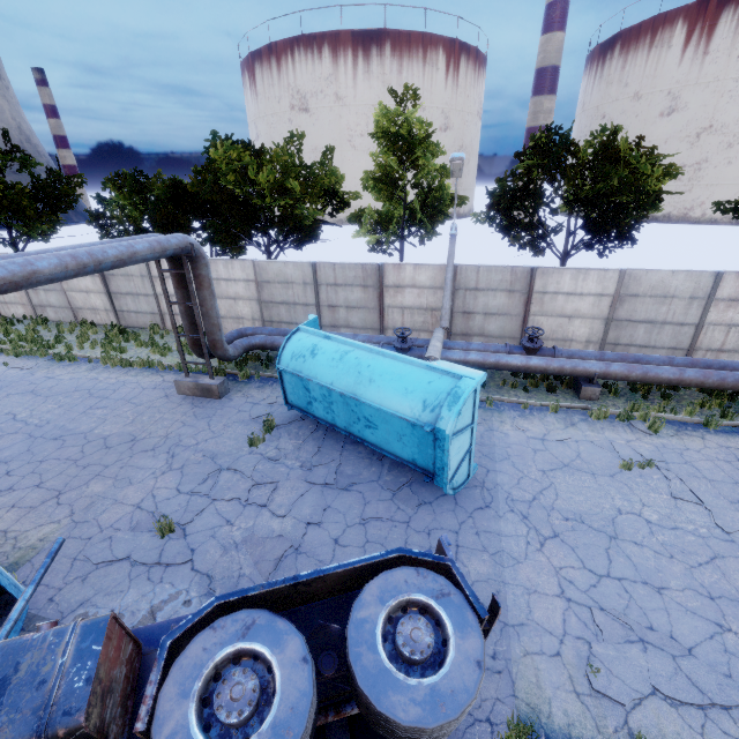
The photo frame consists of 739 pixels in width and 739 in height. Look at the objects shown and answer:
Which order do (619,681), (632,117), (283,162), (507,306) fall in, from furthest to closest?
(632,117) > (283,162) > (507,306) > (619,681)

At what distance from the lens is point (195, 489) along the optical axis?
8891mm

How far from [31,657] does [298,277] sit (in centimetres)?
1454

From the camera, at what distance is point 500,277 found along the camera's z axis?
1416 cm

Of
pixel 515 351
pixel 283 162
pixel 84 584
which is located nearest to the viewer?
pixel 84 584

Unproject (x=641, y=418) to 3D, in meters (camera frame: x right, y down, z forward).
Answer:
(8.19, 1.48, 11.13)

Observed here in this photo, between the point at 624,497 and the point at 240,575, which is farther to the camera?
the point at 624,497

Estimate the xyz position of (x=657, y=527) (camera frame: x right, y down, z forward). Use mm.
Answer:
(5997, 3281, 7691)

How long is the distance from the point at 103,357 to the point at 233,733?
645 inches

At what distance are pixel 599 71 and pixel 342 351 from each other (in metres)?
95.2

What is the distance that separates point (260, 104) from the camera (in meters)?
74.4

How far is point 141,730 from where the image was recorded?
2.81 m

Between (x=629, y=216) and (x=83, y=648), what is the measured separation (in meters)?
20.7

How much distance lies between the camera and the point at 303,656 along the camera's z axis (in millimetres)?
3248

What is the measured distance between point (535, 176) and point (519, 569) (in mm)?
17272

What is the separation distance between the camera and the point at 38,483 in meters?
9.23

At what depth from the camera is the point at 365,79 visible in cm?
6519

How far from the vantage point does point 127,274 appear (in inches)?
725

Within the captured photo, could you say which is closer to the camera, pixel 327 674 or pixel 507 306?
pixel 327 674

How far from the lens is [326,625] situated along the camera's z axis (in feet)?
13.1

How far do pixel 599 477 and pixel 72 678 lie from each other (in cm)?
1004

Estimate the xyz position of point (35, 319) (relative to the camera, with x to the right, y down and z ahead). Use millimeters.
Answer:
(-18320, -2753, 20250)

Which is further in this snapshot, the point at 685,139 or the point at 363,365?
the point at 685,139
